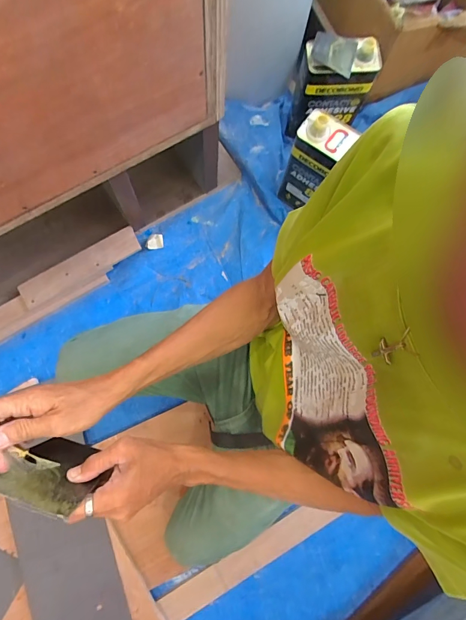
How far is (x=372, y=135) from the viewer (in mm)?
282

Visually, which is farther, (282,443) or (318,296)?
(282,443)

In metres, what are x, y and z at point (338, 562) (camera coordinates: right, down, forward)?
(0.246, 0.589, 0.786)

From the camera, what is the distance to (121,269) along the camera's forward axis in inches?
35.98

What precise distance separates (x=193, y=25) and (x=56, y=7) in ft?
0.666

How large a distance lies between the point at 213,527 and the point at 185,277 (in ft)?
1.942

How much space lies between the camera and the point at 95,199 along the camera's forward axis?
92.0cm

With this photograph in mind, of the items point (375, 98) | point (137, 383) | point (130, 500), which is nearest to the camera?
point (130, 500)

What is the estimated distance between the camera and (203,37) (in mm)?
552

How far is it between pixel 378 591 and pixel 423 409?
2.649 ft

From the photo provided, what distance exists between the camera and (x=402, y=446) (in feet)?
0.858

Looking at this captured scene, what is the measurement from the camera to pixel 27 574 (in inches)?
28.80

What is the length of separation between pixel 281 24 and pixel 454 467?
3.643 feet

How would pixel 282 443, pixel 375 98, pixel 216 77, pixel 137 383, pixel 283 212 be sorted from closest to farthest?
pixel 137 383 < pixel 282 443 < pixel 216 77 < pixel 283 212 < pixel 375 98

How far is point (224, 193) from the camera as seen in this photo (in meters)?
1.000

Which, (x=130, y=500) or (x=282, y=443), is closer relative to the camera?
(x=130, y=500)

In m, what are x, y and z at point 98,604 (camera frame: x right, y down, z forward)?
(-0.292, 0.641, 0.710)

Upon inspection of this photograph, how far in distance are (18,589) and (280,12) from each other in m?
1.501

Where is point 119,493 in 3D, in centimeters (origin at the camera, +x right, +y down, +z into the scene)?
(-11.2, 18.2, 32.8)

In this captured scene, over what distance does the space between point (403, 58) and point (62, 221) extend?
1.026 m

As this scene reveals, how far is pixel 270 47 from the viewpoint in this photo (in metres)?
0.981

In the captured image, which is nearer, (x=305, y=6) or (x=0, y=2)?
(x=0, y=2)

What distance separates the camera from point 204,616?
74.3 centimetres
